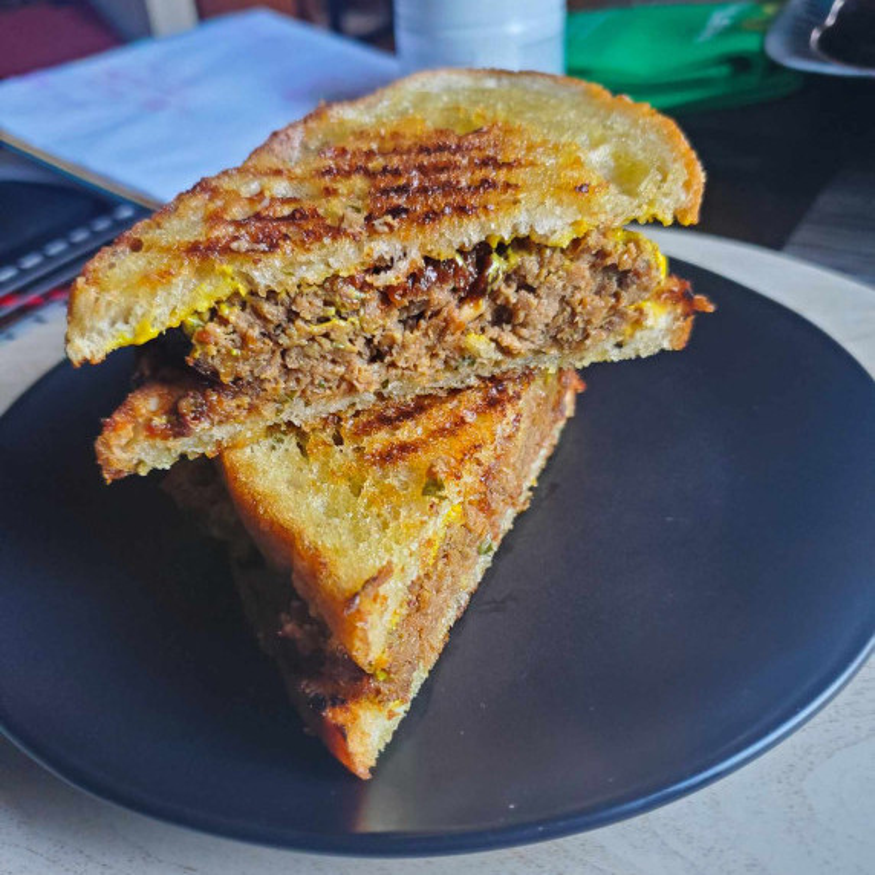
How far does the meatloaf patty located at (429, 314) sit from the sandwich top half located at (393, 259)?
1.4 centimetres.
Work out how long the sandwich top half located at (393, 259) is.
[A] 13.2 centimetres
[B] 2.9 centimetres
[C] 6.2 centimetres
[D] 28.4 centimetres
[A]
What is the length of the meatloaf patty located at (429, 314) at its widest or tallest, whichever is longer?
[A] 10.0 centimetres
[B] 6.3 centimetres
[A]
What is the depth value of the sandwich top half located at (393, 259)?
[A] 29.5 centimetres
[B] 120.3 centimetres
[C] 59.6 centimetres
[A]
